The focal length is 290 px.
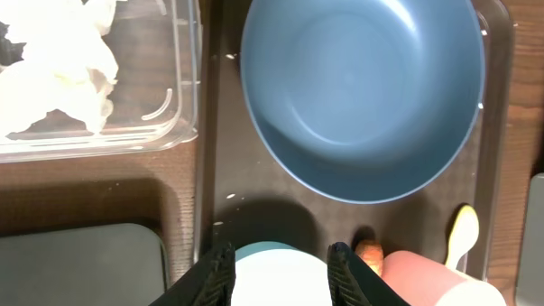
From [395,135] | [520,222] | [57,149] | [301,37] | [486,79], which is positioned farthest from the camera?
[520,222]

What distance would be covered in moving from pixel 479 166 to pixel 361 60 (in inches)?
6.87

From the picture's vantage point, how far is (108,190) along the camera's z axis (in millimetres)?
228

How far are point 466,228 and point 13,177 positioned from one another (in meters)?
0.404

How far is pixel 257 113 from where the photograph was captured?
0.713 ft

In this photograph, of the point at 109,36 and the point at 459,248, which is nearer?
the point at 109,36

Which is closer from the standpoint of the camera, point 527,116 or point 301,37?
point 301,37

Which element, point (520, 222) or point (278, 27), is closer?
point (278, 27)

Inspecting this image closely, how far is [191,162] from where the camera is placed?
24.1 centimetres

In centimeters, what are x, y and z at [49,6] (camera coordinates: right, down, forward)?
(-13.5, -8.8, 17.9)

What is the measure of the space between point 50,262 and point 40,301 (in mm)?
30

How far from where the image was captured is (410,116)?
0.885ft

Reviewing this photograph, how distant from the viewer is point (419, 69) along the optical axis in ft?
0.876

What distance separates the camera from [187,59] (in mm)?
230

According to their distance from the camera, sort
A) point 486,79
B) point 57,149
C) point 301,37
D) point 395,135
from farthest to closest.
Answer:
point 486,79, point 395,135, point 301,37, point 57,149

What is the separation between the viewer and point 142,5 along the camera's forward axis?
0.220m

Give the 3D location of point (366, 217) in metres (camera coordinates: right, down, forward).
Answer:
(0.091, 0.062, 0.279)

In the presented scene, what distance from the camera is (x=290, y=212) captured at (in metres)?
0.262

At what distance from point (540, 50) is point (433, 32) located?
16.5cm

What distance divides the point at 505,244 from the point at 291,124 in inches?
11.49

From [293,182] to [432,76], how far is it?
160 millimetres

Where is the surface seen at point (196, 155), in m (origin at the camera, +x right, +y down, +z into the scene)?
(-0.062, 0.002, 0.241)

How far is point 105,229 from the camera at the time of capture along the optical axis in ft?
0.751
